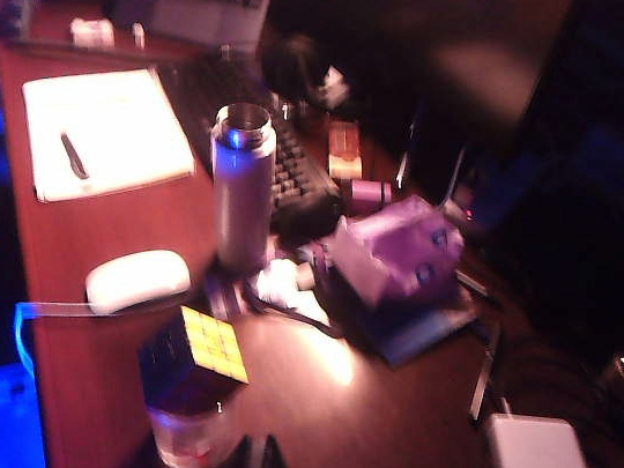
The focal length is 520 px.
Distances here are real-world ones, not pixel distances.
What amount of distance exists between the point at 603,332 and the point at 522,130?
0.852 ft

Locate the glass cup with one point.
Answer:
(188, 435)

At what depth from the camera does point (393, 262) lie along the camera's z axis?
59.1 cm

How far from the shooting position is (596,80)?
1.122 metres

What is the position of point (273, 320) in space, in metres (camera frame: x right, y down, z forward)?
(-0.045, 0.100, 0.606)

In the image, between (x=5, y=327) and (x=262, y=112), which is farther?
(x=5, y=327)

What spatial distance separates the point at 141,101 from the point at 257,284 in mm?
453

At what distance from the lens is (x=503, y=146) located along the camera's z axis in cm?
65.3

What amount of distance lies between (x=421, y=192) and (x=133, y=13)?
72.5cm

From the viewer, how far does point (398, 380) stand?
1.851ft

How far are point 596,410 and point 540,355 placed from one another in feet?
0.257

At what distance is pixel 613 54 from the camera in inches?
45.80

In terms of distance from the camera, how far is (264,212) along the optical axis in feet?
1.977

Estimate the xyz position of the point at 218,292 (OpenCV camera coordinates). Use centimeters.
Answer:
(-11.1, 7.0, 62.2)

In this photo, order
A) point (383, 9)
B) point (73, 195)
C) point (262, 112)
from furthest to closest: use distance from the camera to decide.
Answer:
point (383, 9) → point (73, 195) → point (262, 112)

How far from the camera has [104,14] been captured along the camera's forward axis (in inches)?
44.87

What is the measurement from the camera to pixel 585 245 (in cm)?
74.4

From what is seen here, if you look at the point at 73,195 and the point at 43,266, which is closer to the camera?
the point at 43,266
